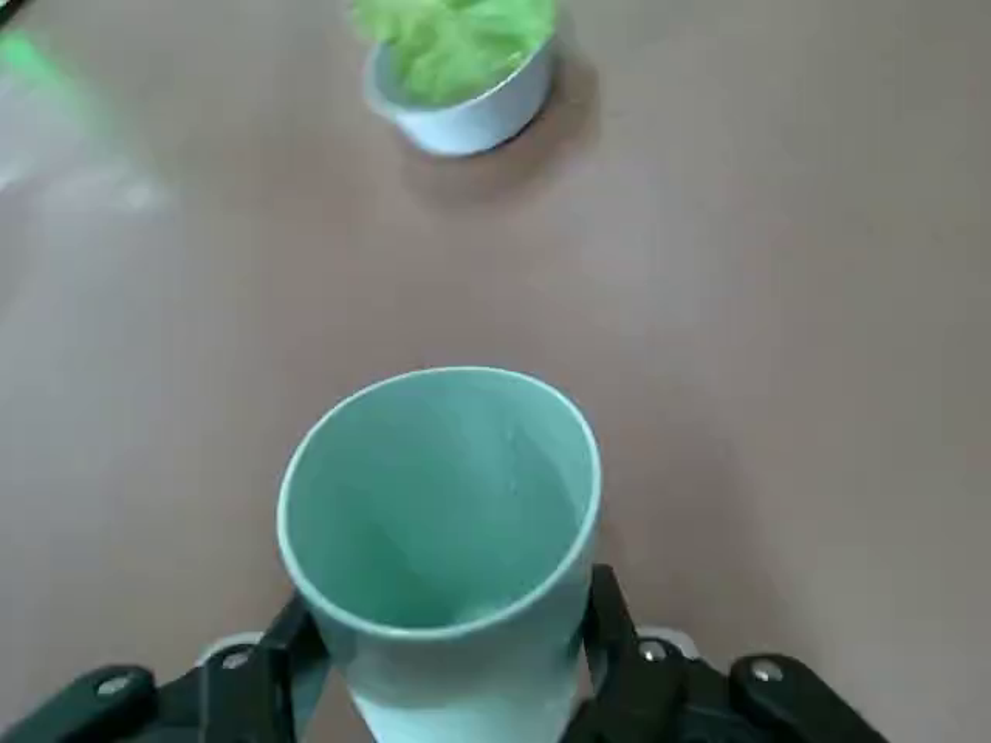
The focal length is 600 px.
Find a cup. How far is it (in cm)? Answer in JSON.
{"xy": [438, 499], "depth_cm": 16.6}
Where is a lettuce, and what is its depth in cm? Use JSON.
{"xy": [452, 47], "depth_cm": 36.2}
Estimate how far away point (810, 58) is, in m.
0.33
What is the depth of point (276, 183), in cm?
43.8
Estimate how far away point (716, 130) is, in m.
0.33
